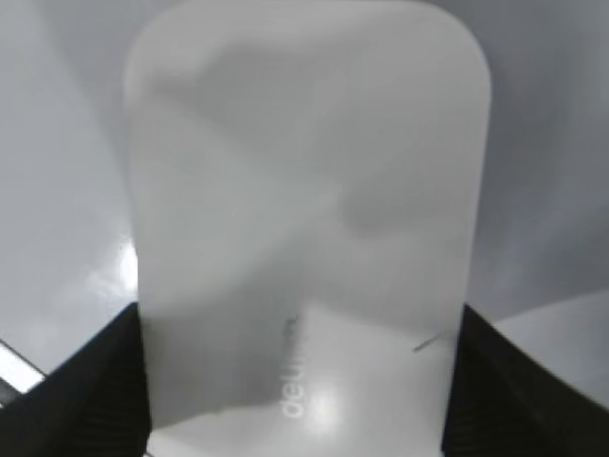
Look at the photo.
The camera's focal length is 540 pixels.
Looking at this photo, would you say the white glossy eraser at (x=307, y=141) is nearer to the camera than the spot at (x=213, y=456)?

yes

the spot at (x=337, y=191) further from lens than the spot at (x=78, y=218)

no

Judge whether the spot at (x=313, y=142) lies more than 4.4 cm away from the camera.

yes

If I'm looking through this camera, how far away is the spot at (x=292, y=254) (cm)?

9.6 cm

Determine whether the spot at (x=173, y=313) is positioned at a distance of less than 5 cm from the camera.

no

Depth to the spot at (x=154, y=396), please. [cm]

10.8 cm

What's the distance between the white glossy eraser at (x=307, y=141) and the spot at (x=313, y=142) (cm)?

0.1 cm

